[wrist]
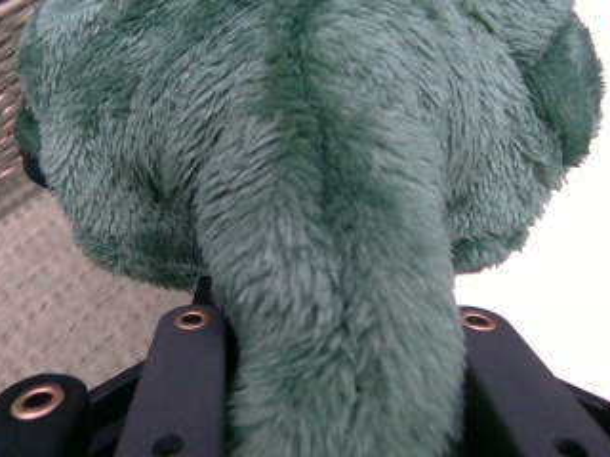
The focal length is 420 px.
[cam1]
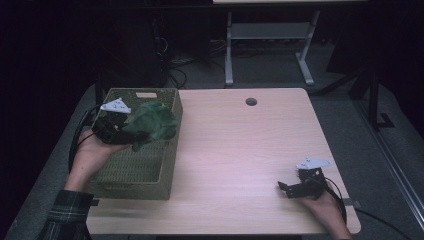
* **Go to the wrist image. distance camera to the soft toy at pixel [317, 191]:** 70 mm
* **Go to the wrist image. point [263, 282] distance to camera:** 68 mm
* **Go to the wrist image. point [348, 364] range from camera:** 62 mm
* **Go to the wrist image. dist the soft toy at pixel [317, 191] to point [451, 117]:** 33 mm
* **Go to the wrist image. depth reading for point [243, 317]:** 70 mm
